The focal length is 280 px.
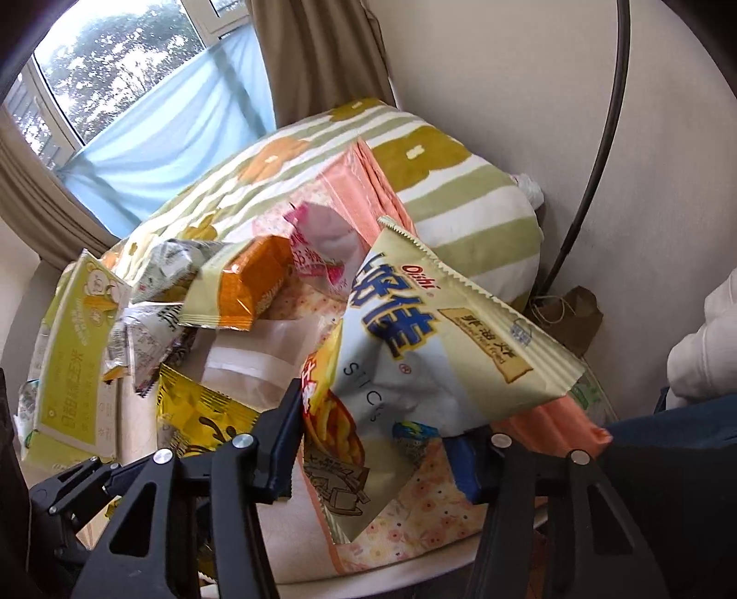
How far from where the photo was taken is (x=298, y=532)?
143mm

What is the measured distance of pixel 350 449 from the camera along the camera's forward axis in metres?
0.090

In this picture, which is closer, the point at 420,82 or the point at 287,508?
the point at 287,508

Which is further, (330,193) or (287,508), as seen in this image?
(330,193)

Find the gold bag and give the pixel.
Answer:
(202, 415)

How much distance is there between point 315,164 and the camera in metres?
0.738

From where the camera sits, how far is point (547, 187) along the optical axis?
56.5cm

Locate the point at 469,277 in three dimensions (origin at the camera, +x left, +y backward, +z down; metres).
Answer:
(-0.171, -0.462, -0.061)

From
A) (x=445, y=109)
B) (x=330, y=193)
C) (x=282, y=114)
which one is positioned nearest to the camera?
(x=330, y=193)

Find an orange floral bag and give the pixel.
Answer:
[414, 521]

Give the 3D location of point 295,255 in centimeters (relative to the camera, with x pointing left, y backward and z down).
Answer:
(6.1, -22.1, -4.7)

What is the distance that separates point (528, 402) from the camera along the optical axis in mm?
65

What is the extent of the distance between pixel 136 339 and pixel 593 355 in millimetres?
970

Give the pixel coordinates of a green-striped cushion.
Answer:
(460, 194)

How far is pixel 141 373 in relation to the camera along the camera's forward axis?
17.2cm

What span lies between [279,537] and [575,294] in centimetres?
76.4

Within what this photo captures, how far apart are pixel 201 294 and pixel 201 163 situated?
145.5 cm

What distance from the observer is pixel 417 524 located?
12.9 centimetres

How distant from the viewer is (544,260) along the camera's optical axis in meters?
0.710

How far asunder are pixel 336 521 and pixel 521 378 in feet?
0.330

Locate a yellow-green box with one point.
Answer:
[78,350]
